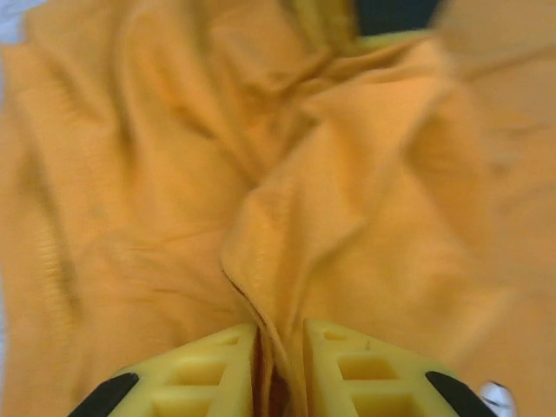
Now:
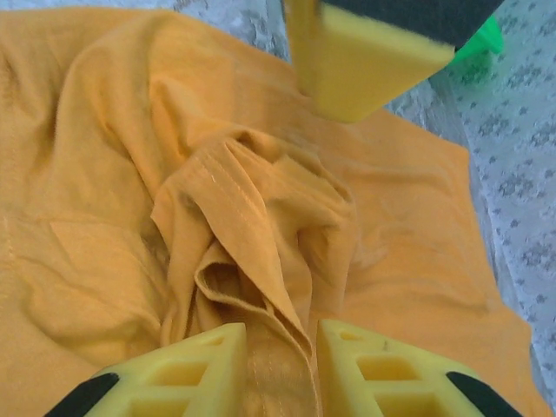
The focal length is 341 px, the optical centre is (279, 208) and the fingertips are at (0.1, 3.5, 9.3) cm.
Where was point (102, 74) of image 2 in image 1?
[153, 46]
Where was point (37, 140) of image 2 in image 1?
[116, 149]
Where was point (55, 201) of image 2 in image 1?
[163, 216]
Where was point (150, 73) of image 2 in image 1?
[208, 23]
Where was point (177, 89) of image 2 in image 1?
[232, 37]
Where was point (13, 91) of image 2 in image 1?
[73, 102]
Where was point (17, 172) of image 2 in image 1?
[111, 193]
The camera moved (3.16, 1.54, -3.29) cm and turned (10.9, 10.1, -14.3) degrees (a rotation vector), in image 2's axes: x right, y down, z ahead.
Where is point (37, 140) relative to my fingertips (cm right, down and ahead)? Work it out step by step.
Same point in image 1: (116, 149)
Lens distortion: small
With the camera's turn undone = (116, 149) rotated by (-10.9, -10.1, 14.3) degrees = (55, 162)
Shift in y = 162 − 140 = 22 px
Pixels from centre = 162 − 208 = -46 px
Depth = (focal length × move down − pixels from centre × move ahead) / shift = (341 × 1.54 − (-46) × (-3.29)) / 22 = (525.14 − 151.34) / 22 = 373.8 / 22 = 17.0 cm
Right of the camera ≈ -12.2 cm
Down from the camera ≈ -3.5 cm
From the fingertips = (right, down, depth) − fingertips = (-12.2, -3.5, 17.0) − (0.1, 3.5, 9.3) = (-12.3, -7.0, 7.7) cm
Is that point where the fingertips would close? no
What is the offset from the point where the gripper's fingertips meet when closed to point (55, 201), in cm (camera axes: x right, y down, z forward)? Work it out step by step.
Same point in image 1: (163, 216)
Lens distortion: small
With the camera's turn undone = (163, 216) rotated by (-10.9, -10.1, 14.3) degrees = (82, 245)
Shift in y = 245 − 201 = 44 px
Pixels from centre = 245 − 208 = 37 px
Depth = (focal length × move down − pixels from centre × move ahead) / shift = (341 × 1.54 − 37 × (-3.29)) / 44 = (525.14 − (-121.73)) / 44 = 646.87 / 44 = 14.7 cm
Right of the camera = (x − centre x) × depth / focal length = (55 − 279) × 14.7 / 341 = -9.7 cm
Down from the camera = (y − centre y) × depth / focal length = (201 − 208) × 14.7 / 341 = -0.3 cm
From the fingertips = (right, down, depth) − fingertips = (-9.7, -0.3, 14.7) − (0.1, 3.5, 9.3) = (-9.8, -3.8, 5.4) cm
Is that point where the fingertips would close? no
